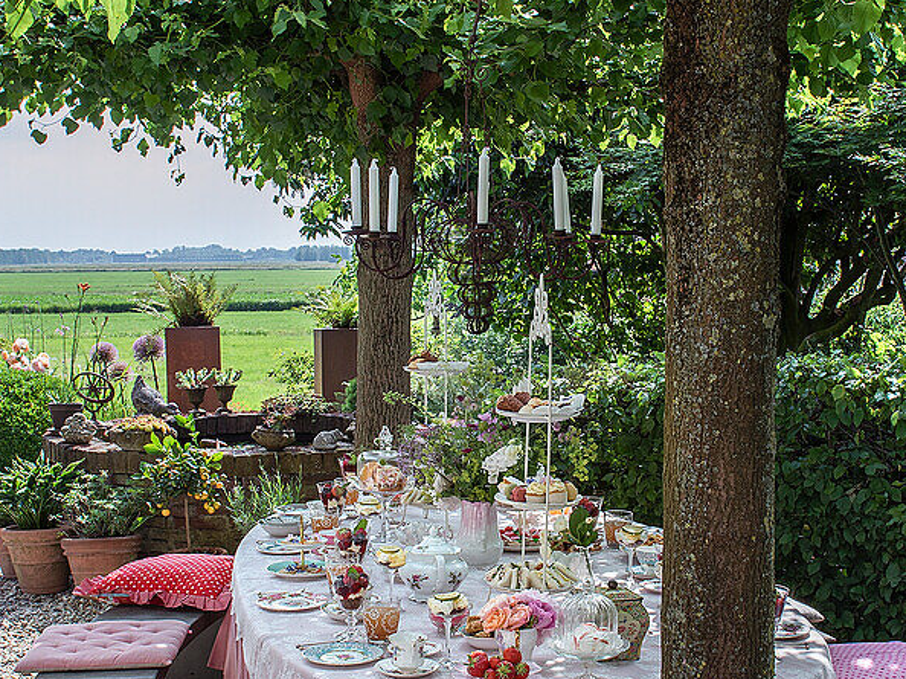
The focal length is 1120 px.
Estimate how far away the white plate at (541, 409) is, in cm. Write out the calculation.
Endpoints: (496, 411), (582, 409)
True size ≈ 25.5 cm
Size in the image = √((582 - 496)² + (411 - 409)²) = 86 px
Distance = focal length × true size / size in the image = 1120 × 25.5 / 86 = 332.1 cm
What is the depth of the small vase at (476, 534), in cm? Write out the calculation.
Endpoints: (470, 501), (482, 568)
True size ≈ 24.0 cm
Size in the image = √((482 - 470)² + (568 - 501)²) = 68 px
Distance = focal length × true size / size in the image = 1120 × 24.0 / 68 = 395.3 cm
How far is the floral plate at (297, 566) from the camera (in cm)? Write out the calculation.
Endpoints: (268, 570), (325, 565)
True size ≈ 20.3 cm
Size in the image = √((325 - 268)² + (570 - 565)²) = 57 px
Distance = focal length × true size / size in the image = 1120 × 20.3 / 57 = 398.9 cm
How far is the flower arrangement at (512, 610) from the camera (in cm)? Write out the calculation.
Endpoints: (478, 616), (556, 610)
True size ≈ 20.8 cm
Size in the image = √((556 - 478)² + (616 - 610)²) = 78 px
Distance = focal length × true size / size in the image = 1120 × 20.8 / 78 = 298.7 cm
